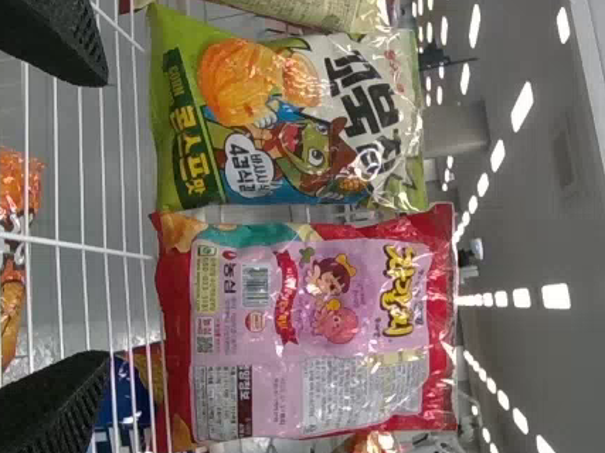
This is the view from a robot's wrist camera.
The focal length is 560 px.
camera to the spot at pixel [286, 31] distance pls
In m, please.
around 0.469 m
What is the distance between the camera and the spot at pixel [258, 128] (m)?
around 0.427 m
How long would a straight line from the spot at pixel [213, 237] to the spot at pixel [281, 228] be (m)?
around 0.050 m
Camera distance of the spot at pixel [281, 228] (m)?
around 0.414 m
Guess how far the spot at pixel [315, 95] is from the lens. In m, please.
around 0.444 m
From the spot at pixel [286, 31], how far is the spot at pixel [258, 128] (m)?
around 0.101 m
